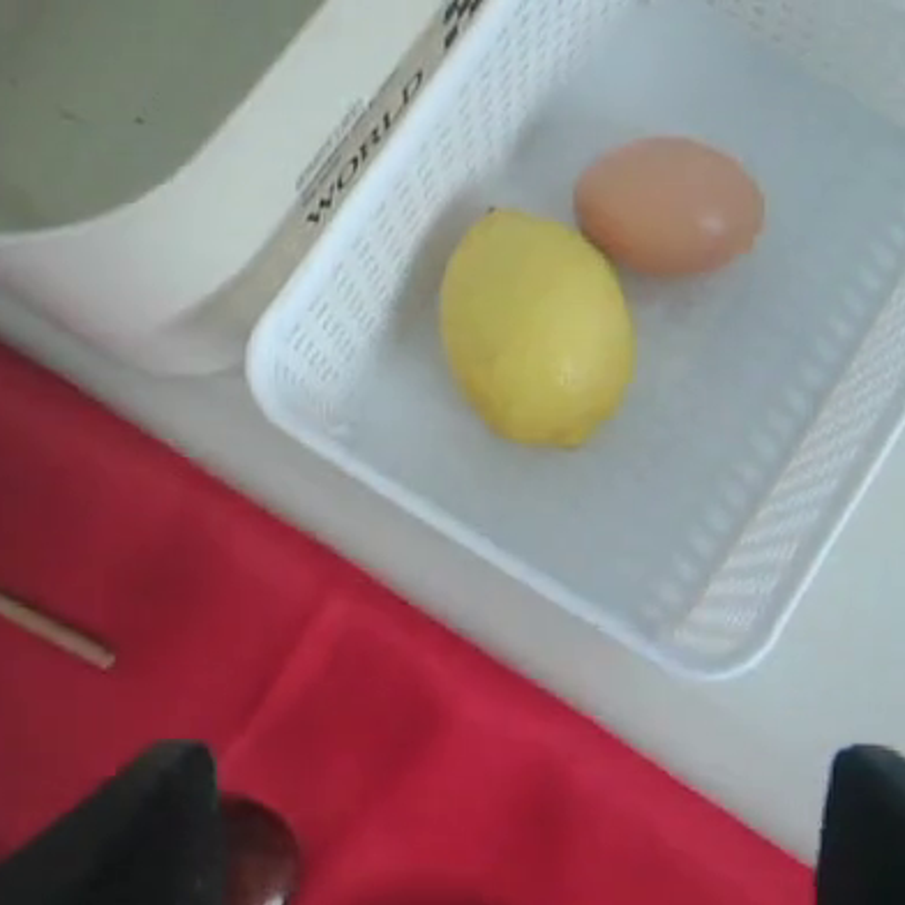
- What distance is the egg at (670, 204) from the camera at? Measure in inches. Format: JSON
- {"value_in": 13.2}
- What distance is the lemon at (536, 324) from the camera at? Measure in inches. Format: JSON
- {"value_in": 12.4}
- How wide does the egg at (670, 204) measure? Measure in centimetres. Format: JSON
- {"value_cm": 5.7}
